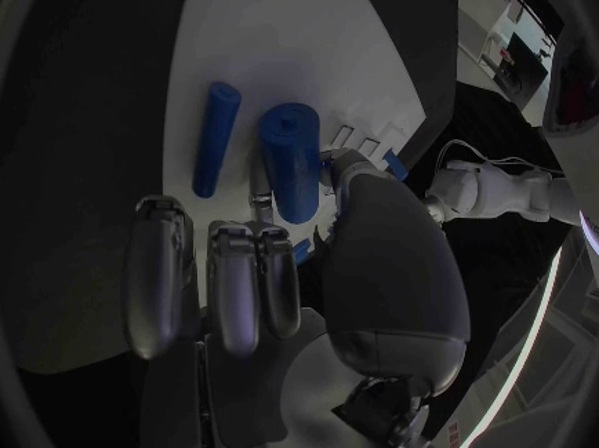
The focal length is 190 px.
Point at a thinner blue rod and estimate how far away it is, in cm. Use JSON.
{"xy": [215, 139], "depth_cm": 7.9}
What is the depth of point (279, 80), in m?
0.09
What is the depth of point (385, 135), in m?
0.23
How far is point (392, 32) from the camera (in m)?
0.11
